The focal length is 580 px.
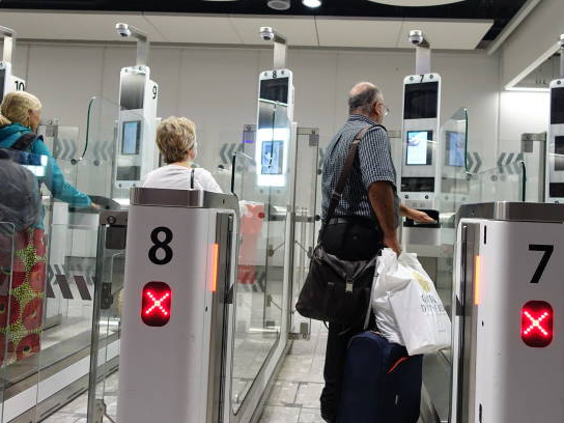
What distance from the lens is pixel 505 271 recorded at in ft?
5.18

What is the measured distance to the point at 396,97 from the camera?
24.8 ft

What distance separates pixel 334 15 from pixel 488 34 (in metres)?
2.11

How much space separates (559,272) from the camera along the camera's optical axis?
1.56m

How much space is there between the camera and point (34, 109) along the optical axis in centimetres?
289

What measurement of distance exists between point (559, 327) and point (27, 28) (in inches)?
288

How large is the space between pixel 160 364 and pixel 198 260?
0.98ft

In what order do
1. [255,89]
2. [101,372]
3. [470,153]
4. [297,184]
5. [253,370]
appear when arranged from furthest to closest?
1. [255,89]
2. [470,153]
3. [297,184]
4. [253,370]
5. [101,372]

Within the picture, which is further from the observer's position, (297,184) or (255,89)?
(255,89)

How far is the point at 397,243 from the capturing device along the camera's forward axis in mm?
2177

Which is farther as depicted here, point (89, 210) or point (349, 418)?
point (89, 210)

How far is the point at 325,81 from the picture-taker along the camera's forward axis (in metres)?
7.67

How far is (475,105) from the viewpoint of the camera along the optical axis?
7.47m

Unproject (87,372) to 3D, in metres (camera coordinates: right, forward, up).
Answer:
(-1.09, 3.24, -0.90)

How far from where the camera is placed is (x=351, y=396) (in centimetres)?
221

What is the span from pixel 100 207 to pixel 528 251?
2.23 metres

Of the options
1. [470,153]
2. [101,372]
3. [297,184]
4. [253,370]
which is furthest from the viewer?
[470,153]

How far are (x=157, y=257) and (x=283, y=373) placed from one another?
2.31 metres

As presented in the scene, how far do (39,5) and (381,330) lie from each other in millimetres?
6247

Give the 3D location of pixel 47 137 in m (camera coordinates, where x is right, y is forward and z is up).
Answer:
(-1.85, 4.57, 0.58)

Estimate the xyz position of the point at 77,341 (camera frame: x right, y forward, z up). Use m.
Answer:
(-1.14, 3.22, -0.72)

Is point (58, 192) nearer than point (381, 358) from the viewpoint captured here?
No

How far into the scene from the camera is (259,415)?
2808 millimetres
